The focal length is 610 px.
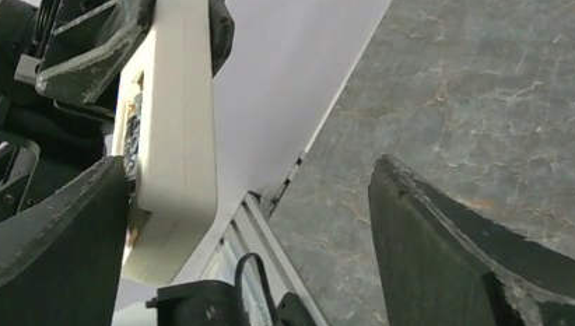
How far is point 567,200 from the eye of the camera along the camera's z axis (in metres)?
0.391

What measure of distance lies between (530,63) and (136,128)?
0.379 metres

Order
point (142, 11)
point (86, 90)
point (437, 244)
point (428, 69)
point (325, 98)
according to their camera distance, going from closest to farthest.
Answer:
point (437, 244), point (142, 11), point (86, 90), point (428, 69), point (325, 98)

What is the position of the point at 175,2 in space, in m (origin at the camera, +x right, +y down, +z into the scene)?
(-0.036, -0.051, 0.187)

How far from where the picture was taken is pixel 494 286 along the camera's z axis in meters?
0.078

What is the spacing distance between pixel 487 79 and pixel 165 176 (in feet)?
1.333

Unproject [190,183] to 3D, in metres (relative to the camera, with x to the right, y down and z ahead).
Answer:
(-0.023, 0.005, 0.143)

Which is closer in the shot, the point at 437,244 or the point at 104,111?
the point at 437,244

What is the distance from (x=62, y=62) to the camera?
23.2 centimetres

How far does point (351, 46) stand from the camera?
2.487ft

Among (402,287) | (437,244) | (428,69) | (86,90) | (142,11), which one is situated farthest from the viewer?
(428,69)

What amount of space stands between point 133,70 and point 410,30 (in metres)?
0.475

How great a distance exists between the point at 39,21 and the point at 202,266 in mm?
568

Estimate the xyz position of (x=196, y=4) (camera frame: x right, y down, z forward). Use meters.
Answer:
(-0.029, -0.051, 0.188)

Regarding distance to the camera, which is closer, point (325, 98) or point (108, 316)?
point (108, 316)

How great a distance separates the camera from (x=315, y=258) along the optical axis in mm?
612

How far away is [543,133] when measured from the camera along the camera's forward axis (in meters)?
0.426

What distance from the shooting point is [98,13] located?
21.5 cm

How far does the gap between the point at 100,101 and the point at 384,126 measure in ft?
1.284

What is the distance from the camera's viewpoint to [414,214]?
0.111m

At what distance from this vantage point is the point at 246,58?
73.1cm

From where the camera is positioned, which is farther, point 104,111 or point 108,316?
point 104,111

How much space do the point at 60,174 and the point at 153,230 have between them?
0.724 ft
